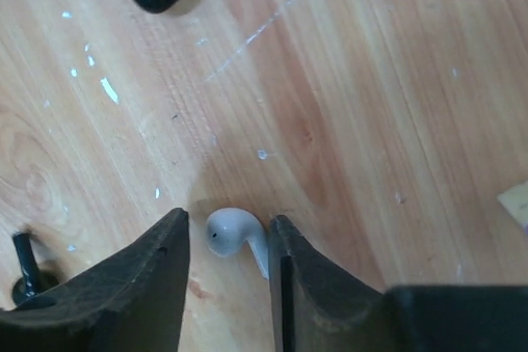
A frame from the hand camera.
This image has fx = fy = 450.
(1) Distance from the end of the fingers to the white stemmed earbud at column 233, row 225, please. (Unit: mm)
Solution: 3
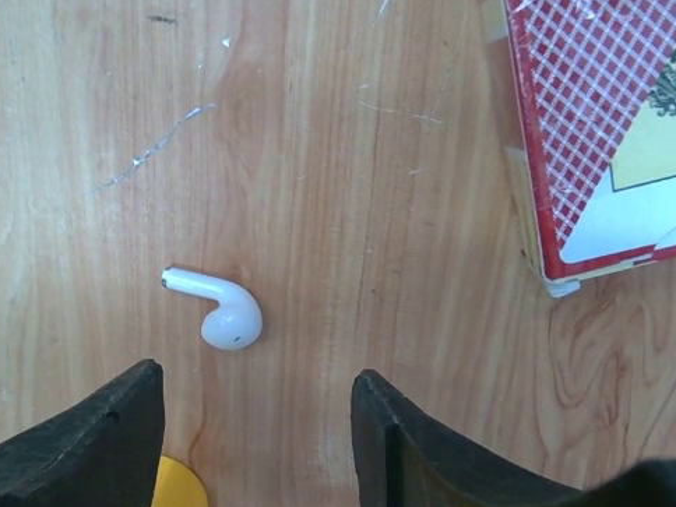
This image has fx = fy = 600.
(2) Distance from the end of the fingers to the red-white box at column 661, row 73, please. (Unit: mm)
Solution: 115
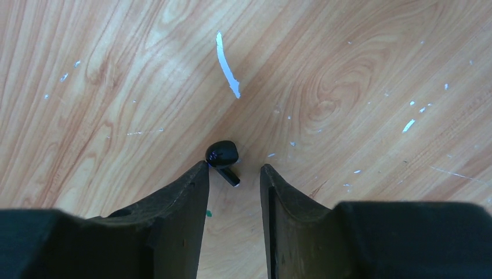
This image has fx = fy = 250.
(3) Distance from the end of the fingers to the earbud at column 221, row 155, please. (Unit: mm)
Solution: 13
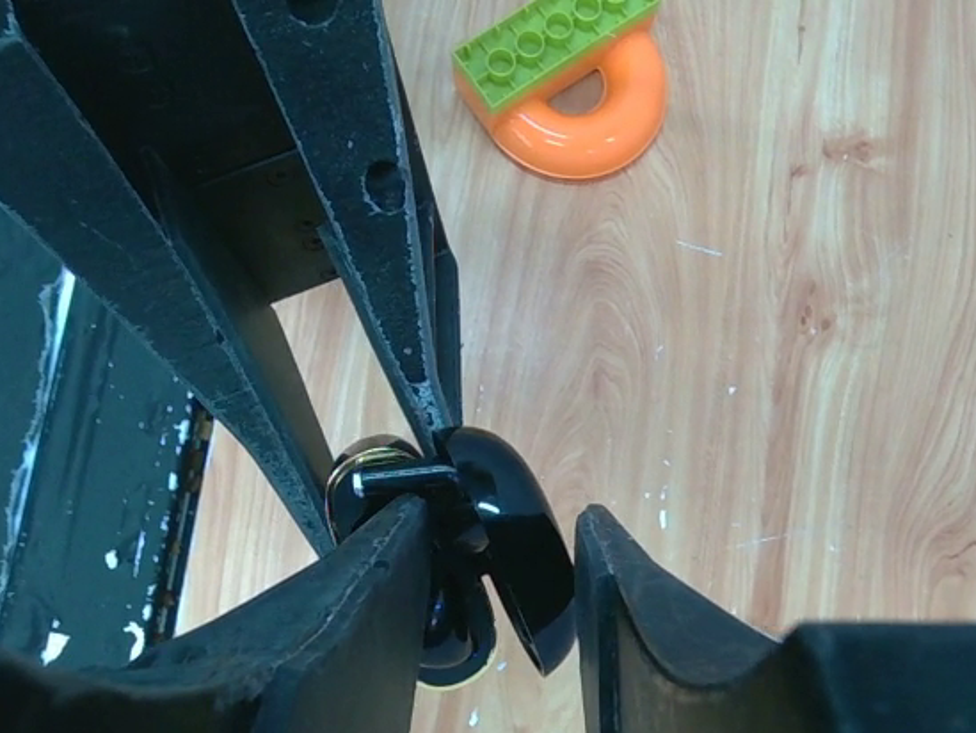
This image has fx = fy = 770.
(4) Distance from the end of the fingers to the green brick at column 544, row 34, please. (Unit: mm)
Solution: 274
